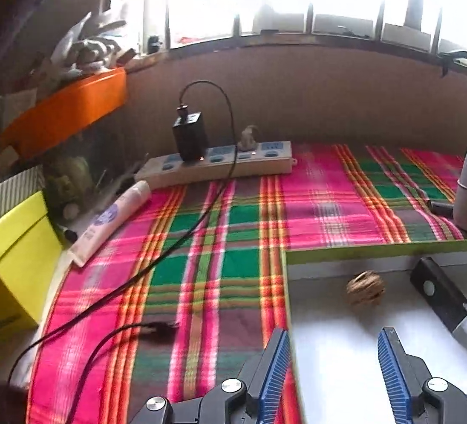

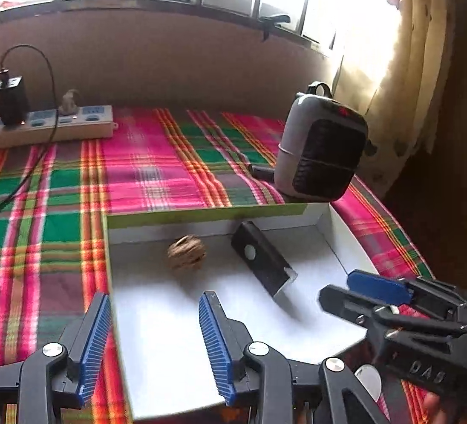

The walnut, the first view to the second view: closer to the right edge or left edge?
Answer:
Left edge
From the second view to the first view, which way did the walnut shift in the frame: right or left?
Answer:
Right
